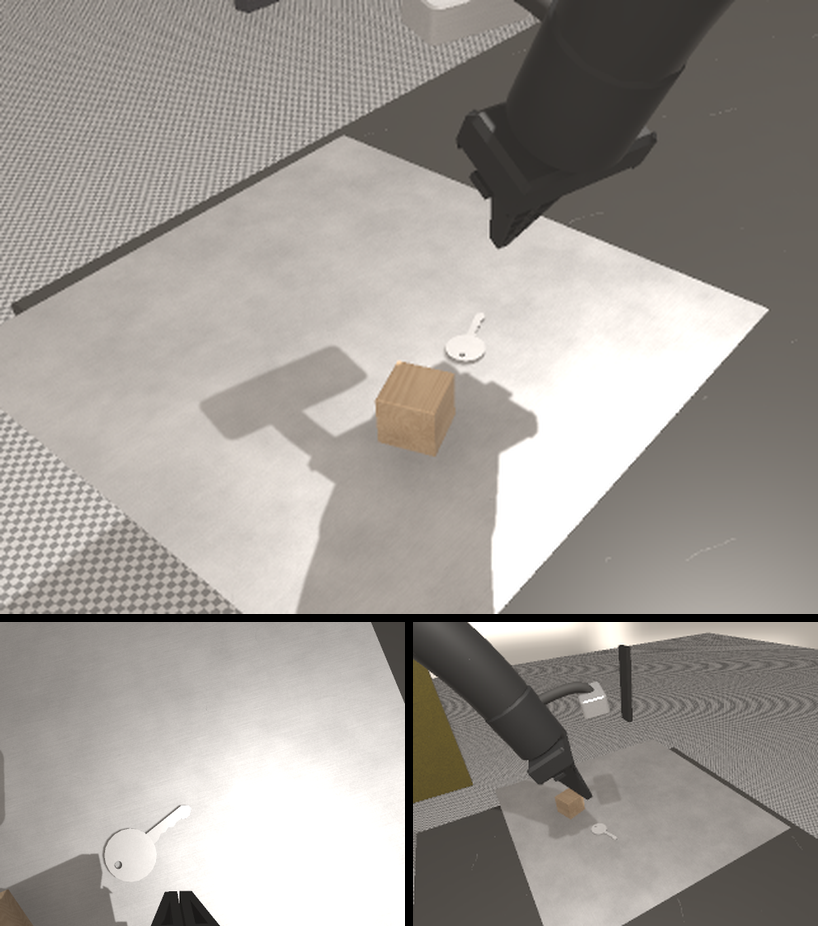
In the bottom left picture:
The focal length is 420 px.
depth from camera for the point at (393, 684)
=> 249mm
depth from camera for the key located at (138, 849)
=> 214mm
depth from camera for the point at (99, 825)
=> 216mm
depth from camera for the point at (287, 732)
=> 237mm
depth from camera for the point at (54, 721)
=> 220mm
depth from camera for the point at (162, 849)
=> 219mm
